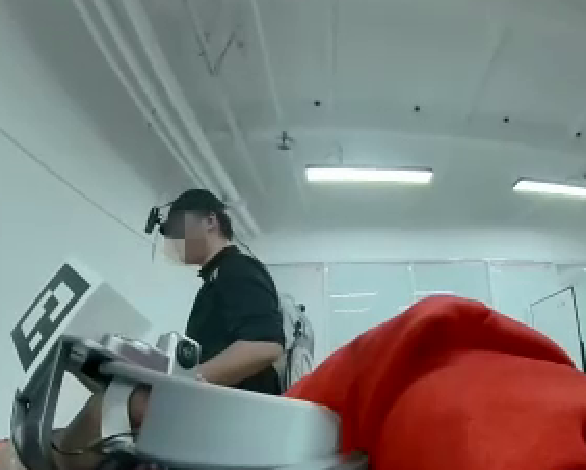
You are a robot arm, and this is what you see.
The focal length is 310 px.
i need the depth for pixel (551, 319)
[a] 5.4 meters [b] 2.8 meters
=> [b] 2.8 meters
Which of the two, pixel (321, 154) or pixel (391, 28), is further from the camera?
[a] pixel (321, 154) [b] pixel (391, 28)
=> [a] pixel (321, 154)
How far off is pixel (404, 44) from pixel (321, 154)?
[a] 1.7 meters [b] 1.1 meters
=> [a] 1.7 meters
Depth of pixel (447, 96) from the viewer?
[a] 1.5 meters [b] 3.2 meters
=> [b] 3.2 meters
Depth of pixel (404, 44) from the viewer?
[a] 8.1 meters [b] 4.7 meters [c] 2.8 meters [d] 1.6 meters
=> [c] 2.8 meters
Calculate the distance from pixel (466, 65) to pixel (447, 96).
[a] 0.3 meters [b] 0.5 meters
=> [b] 0.5 meters
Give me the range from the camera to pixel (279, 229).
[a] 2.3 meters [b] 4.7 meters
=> [b] 4.7 meters
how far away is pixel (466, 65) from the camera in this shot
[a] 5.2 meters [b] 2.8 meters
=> [b] 2.8 meters
